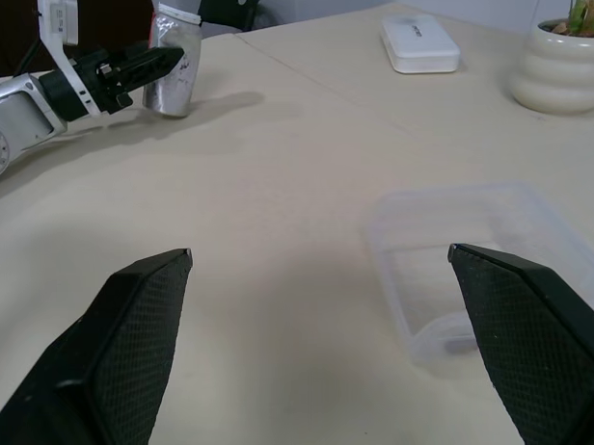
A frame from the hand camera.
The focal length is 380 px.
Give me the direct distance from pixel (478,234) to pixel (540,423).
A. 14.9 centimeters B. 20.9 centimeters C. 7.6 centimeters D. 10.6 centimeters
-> B
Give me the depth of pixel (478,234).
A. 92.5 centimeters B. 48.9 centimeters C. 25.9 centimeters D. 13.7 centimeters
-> C
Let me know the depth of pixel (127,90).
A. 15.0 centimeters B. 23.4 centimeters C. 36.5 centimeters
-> C
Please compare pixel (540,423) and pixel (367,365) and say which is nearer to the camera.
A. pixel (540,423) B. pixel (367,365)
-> A
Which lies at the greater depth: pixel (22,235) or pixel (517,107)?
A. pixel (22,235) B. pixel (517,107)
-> B
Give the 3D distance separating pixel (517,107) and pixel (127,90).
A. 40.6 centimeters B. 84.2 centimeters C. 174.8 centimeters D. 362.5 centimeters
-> A
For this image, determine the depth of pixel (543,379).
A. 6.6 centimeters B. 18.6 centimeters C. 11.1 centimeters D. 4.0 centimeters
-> A
